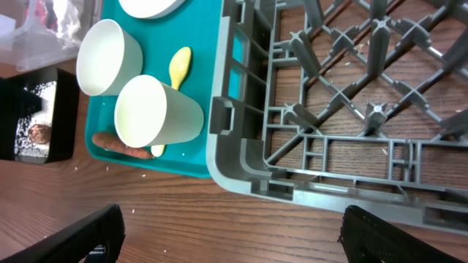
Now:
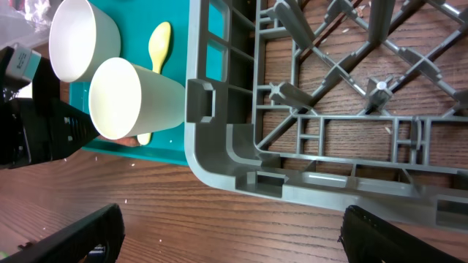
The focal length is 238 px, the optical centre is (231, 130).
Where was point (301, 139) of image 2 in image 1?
[307, 156]
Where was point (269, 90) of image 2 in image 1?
[278, 112]
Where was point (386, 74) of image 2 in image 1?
[382, 102]
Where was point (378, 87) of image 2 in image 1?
[375, 110]
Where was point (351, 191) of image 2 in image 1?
[352, 196]
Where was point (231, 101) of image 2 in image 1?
[245, 119]
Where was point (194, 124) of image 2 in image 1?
[216, 135]
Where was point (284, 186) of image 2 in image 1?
[295, 190]
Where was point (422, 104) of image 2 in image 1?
[414, 130]
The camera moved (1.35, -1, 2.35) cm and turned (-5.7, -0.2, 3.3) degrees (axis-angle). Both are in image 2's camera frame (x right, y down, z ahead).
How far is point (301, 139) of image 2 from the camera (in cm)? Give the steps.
Same point in image 1: (307, 156)
Lens distortion: small
Corrected for the turn = (307, 156) rotated by (5.7, 0.2, -3.3) degrees = (308, 128)
Shift in y = 128 - 139 = -11 px
Pixels from centre = 128 - 130 = -2 px
Depth = (focal length · move down - pixels from centre · move ahead) / shift = (238 · (-1) - (-2) · 2.35) / (-11) = (-238 - (-4.7)) / (-11) = -233.3 / (-11) = 21.2 cm
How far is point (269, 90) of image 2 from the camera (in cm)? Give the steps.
Same point in image 1: (278, 112)
Lens distortion: small
Corrected for the turn = (278, 112) rotated by (5.7, 0.2, -3.3) degrees = (278, 85)
Shift in x = 278 - 269 = 9 px, too small to triangulate
Estimated depth ≈ 23.1 cm
